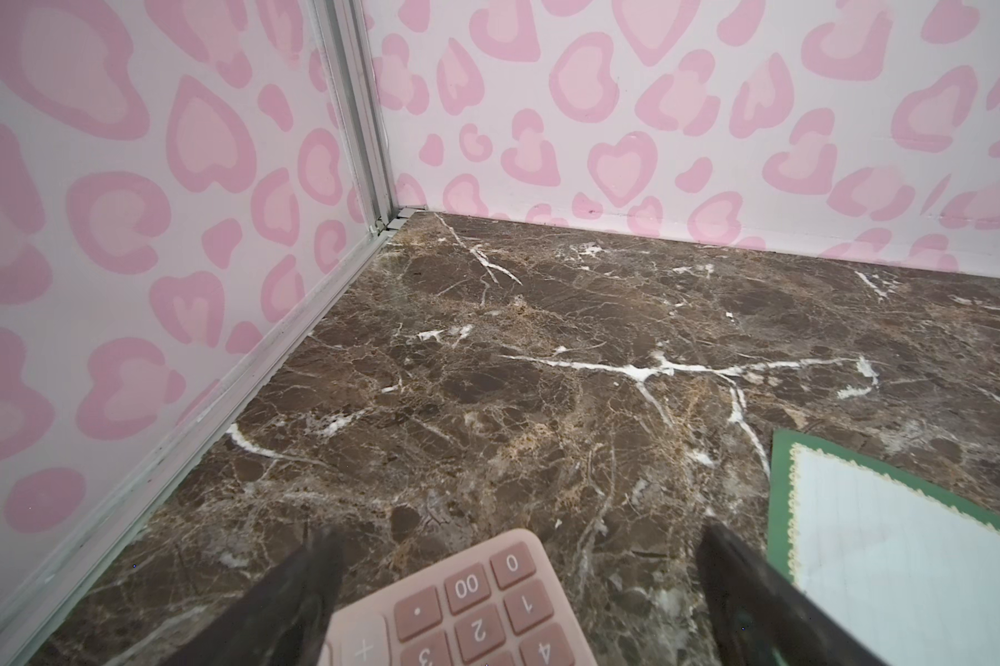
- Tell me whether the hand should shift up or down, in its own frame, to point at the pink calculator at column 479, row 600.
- Move the gripper down.
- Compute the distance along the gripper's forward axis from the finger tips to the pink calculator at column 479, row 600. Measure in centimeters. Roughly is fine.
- Approximately 3cm.
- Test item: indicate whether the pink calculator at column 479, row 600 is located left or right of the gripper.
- Easy: left.
